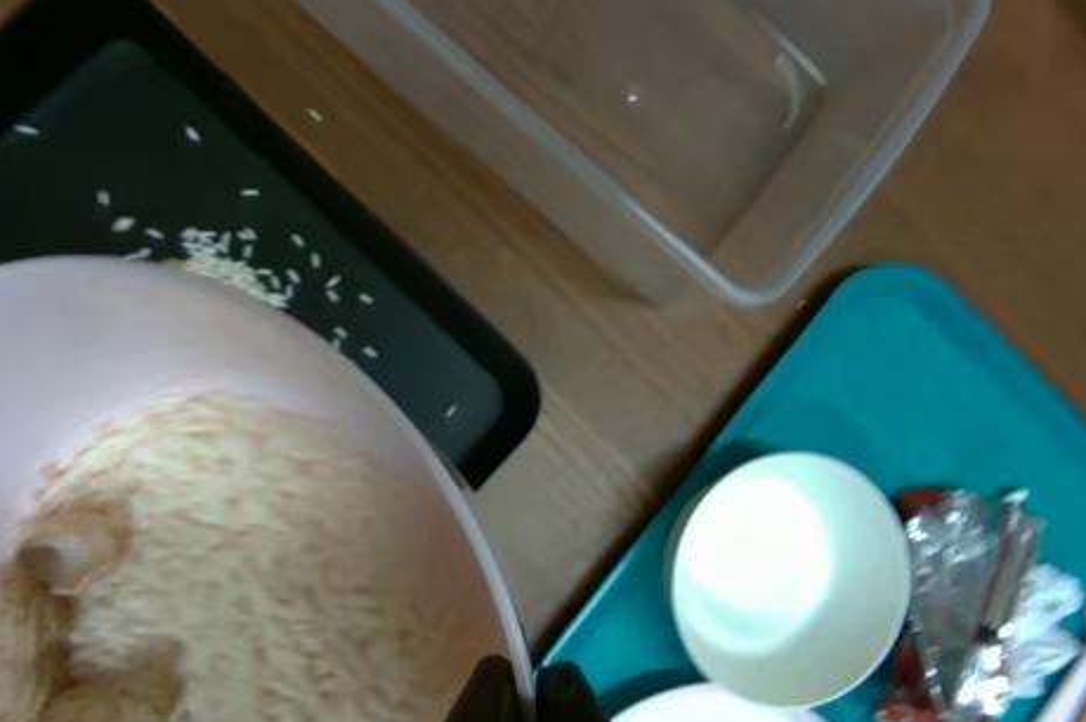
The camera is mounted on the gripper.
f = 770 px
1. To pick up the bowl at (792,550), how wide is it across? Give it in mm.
112 millimeters
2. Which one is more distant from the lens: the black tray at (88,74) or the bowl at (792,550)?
the bowl
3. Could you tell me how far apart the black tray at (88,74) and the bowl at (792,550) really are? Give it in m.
0.404 meters
